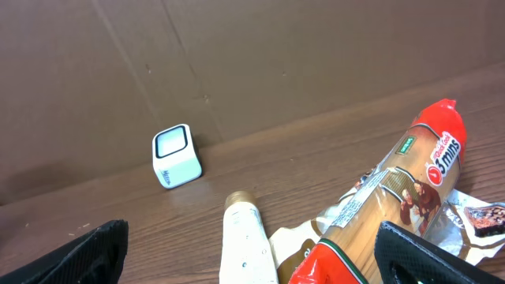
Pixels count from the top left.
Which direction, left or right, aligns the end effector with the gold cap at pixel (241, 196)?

Left

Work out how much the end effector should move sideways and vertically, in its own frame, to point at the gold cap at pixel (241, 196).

Left: 1.4 centimeters, then down: 14.5 centimeters

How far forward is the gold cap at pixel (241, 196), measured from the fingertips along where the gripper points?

21.8 centimeters

